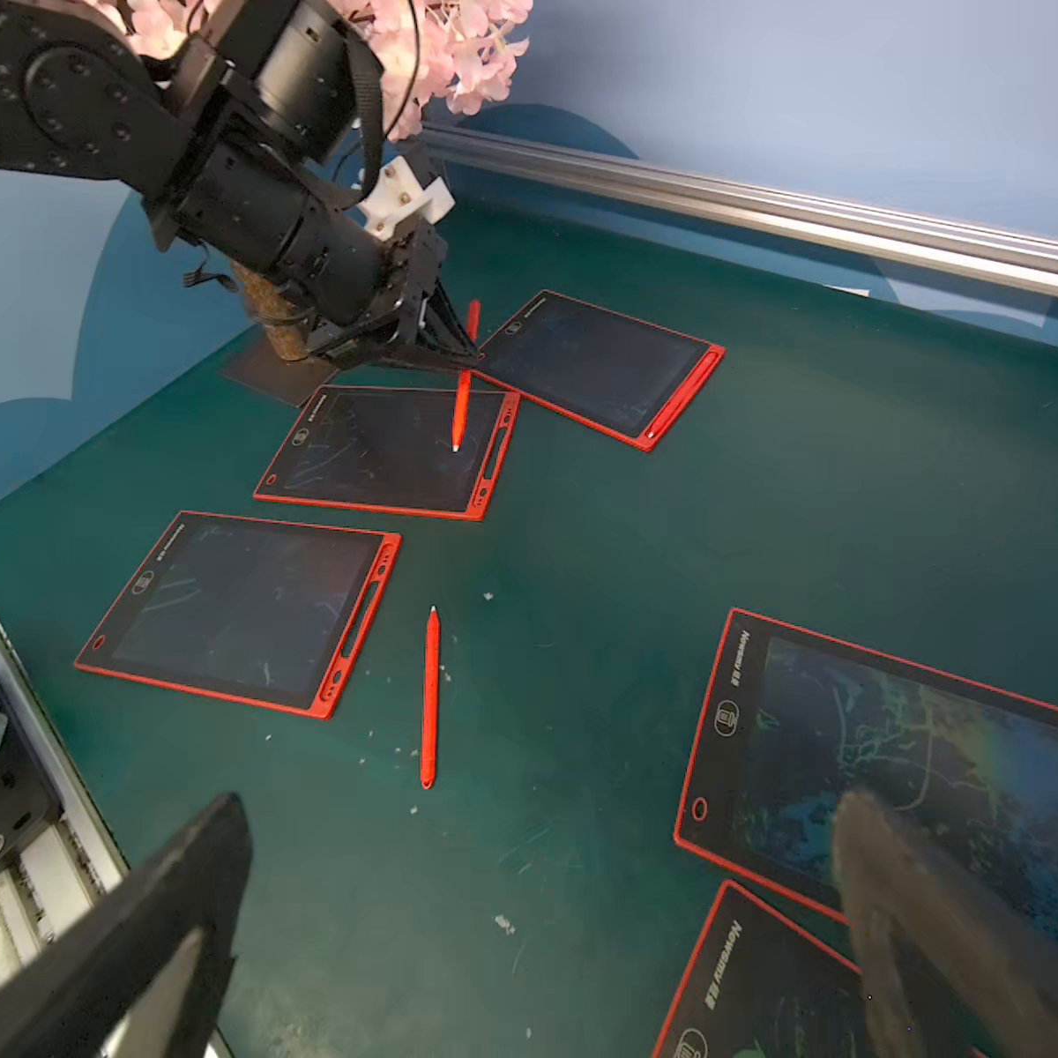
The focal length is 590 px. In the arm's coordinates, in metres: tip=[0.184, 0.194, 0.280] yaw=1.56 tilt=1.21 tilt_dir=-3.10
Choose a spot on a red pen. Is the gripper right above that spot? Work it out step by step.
Red pen: at (429, 696)
Where the gripper would land: (610, 1002)
Gap right in the image: about -0.109 m
Gap up in the image: about 0.153 m
Image right, in the arm's axes = (cos(yaw), sin(yaw)) = (cos(1.56), sin(1.56)) = (0.011, 1.000)
Image up, in the arm's axes = (-sin(yaw), cos(yaw)) = (-1.000, 0.011)
Move = gap right * image right + gap up * image up = -0.109 * (0.011, 1.000) + 0.153 * (-1.000, 0.011) = (-0.154, -0.107) m
Goal = tip + move = (0.184, 0.194) + (-0.154, -0.107) = (0.030, 0.087) m
Distance to move = sqrt((-0.154)^2 + (-0.107)^2) = 0.188 m
Lined up (within 0.02 m)? 0.188 >= 0.02, so no
